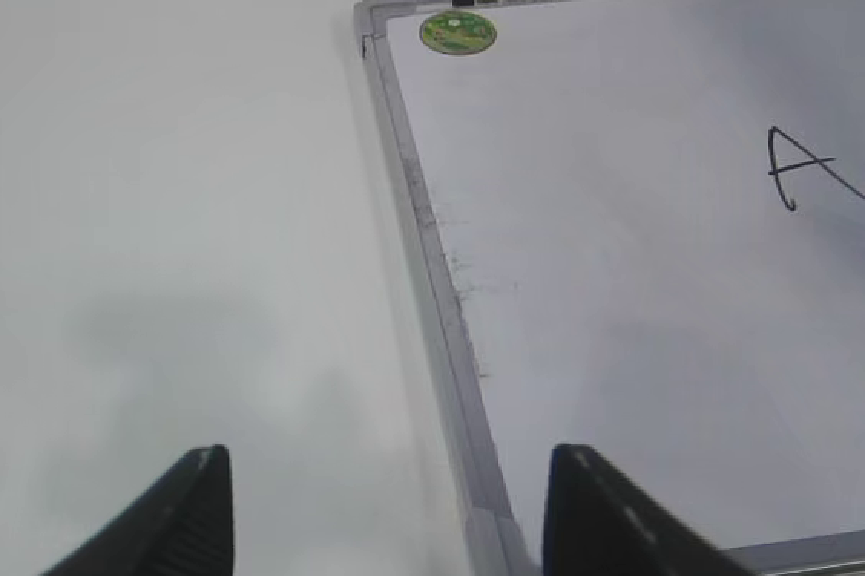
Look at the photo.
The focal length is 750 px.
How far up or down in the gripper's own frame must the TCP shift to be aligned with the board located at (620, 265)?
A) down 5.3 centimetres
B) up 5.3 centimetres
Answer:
A
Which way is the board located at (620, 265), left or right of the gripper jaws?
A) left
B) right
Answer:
B
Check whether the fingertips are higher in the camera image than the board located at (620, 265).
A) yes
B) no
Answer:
B
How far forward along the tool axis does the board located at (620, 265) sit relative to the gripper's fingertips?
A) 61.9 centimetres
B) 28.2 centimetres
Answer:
B
